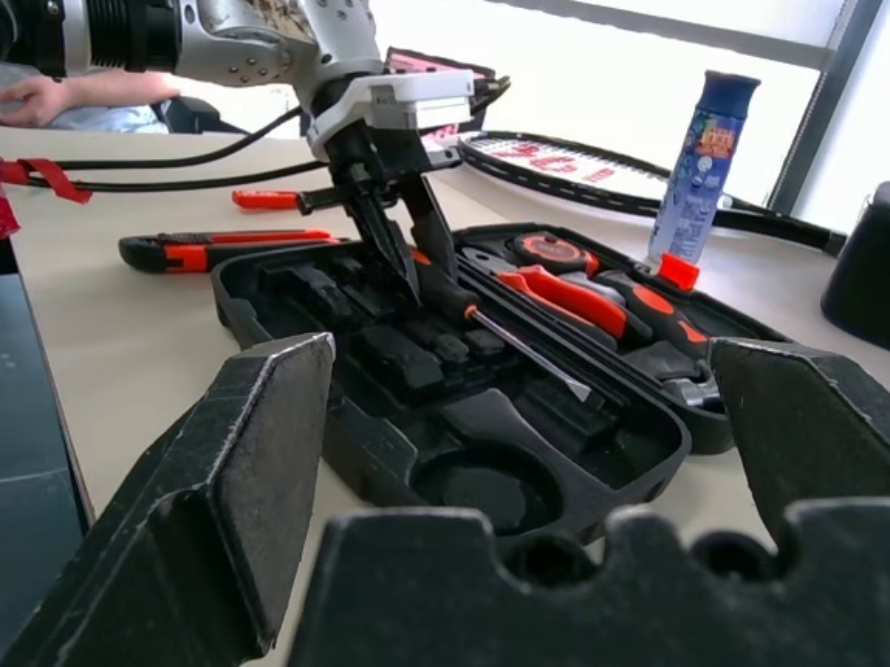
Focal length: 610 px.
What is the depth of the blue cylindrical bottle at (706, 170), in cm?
50.6
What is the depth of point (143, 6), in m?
0.286
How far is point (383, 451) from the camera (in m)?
0.238
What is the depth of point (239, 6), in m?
0.303
